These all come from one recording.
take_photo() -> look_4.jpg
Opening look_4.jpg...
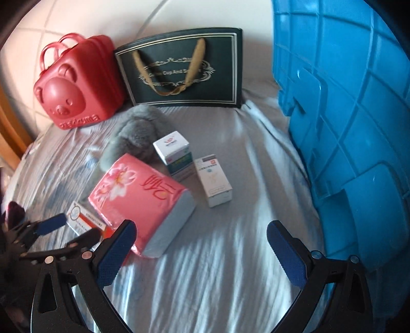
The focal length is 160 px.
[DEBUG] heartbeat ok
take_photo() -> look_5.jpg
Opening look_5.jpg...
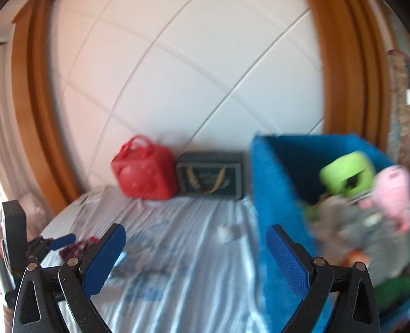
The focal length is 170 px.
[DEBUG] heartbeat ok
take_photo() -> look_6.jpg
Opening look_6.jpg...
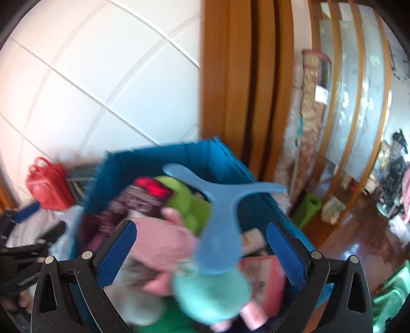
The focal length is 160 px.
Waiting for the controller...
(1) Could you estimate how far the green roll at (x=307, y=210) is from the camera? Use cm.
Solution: about 98.2 cm
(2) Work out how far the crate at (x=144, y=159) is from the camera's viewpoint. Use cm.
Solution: about 54.1 cm
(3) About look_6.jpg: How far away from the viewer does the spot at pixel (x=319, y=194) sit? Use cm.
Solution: about 101.3 cm
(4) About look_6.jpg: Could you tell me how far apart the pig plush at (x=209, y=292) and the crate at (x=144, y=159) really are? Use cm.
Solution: about 49.3 cm
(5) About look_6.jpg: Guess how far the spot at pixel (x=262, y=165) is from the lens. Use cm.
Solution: about 90.9 cm
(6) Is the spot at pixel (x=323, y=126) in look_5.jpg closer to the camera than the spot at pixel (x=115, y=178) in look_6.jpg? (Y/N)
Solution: N
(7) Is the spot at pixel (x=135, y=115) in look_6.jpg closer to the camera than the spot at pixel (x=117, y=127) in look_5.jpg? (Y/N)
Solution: Y
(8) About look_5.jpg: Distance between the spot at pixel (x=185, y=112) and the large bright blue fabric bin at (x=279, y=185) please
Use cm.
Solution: about 56.8 cm
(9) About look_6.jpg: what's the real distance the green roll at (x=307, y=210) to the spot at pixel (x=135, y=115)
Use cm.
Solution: about 128.2 cm
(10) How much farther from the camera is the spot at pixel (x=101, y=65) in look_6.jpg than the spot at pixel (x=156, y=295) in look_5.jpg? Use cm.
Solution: 11.4 cm
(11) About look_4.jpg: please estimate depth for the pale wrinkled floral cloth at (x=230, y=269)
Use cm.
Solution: about 14.7 cm
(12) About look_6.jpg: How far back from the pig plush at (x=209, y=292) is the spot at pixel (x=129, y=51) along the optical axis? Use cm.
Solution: about 33.5 cm
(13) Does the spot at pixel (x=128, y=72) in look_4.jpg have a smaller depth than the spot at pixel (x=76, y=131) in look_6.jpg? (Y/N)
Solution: Y
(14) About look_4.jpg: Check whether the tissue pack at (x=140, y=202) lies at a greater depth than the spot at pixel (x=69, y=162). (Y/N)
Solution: N
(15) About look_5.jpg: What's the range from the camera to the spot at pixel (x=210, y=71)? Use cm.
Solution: about 63.8 cm
